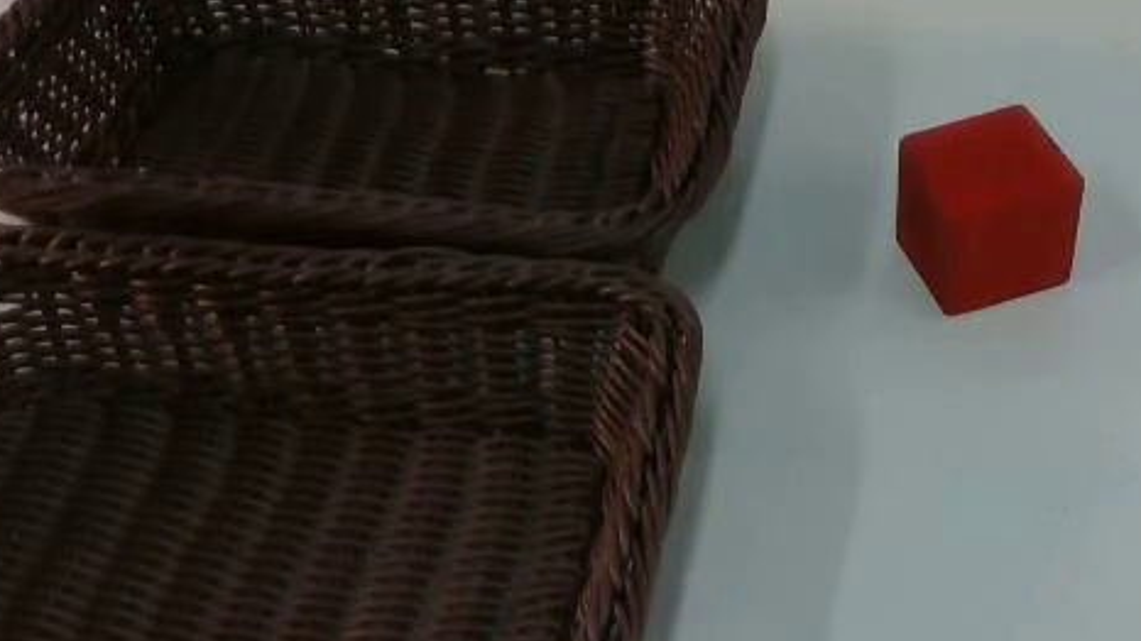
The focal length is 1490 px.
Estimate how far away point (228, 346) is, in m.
0.503
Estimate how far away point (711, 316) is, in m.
0.549
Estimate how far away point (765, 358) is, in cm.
53.3
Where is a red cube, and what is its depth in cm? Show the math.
Pixel: (987, 189)
Endpoints: (899, 234), (1083, 182)
Apparent size = sqrt((1083 - 899)^2 + (234 - 182)^2) = 191 px
Actual size ≈ 7.1 cm
Distance = focal length * actual size / apparent size = 1490 * 7.1 / 191 = 55.4 cm
